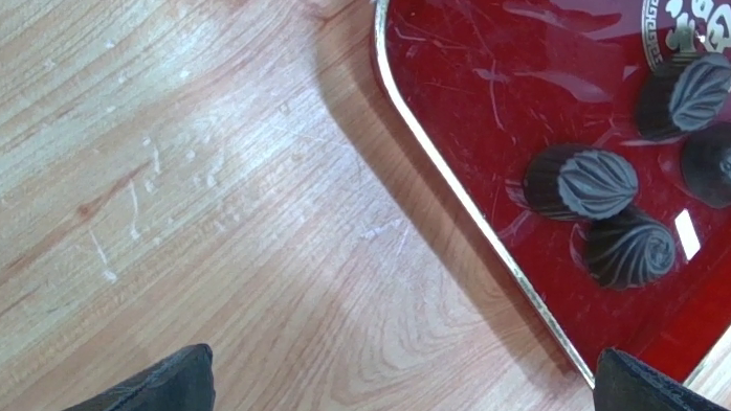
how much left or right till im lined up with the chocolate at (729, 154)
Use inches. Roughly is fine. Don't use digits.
four inches to the right
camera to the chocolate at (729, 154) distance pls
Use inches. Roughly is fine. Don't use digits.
nine inches
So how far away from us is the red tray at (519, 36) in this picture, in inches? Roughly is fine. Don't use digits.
eight inches
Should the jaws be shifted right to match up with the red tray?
yep
